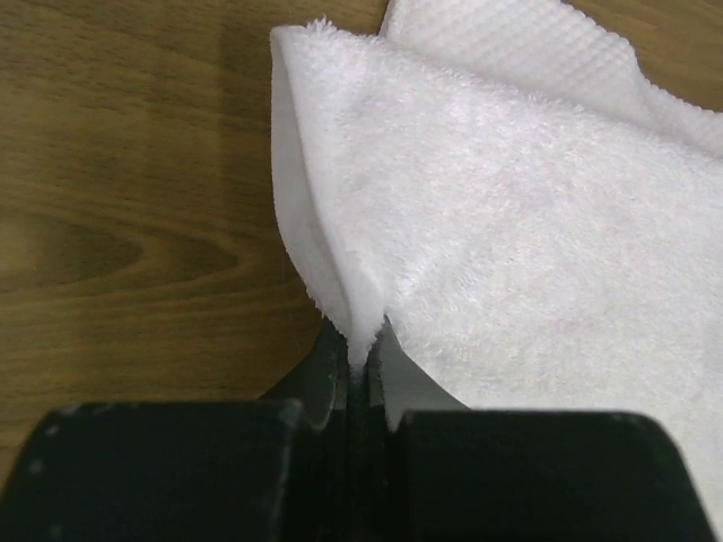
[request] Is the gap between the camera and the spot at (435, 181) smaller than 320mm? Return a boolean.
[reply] true
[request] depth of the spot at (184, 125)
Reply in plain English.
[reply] The depth is 127mm.
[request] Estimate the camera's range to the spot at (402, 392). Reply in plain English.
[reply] It's 82mm away.
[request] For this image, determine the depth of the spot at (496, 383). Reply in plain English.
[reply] The camera is 166mm from the spot at (496, 383).
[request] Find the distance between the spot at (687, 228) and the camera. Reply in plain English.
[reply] 189mm or so.
